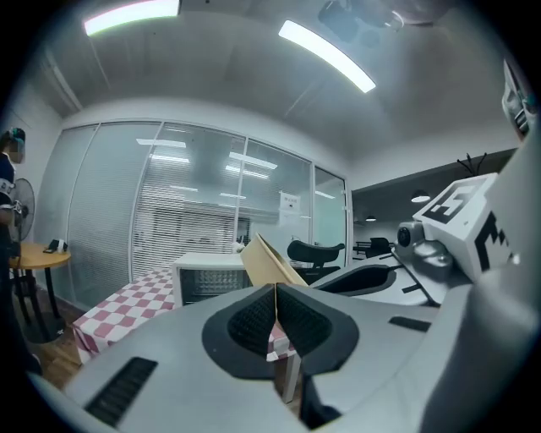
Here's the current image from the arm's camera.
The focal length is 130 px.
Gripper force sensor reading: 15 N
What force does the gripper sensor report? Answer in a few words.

15 N

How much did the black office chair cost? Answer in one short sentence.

I can't tell the chair's price from a photo.

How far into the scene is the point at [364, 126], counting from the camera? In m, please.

1.89 meters

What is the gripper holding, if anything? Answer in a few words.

Nothing that can be seen

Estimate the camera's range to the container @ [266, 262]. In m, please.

0.16 meters

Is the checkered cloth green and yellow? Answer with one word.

No

